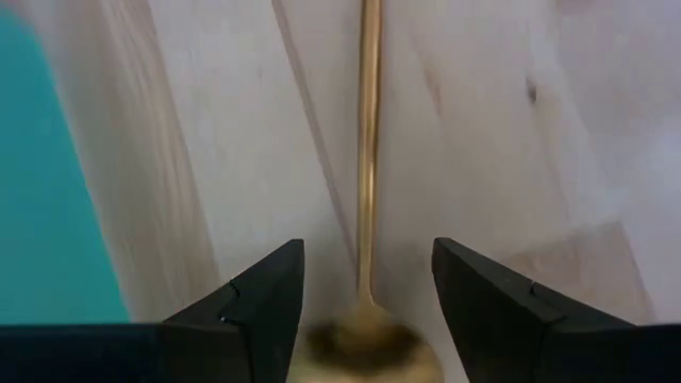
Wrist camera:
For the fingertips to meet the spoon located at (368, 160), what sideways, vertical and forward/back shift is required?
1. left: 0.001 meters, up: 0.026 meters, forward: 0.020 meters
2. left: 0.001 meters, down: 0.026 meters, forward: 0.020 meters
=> 1
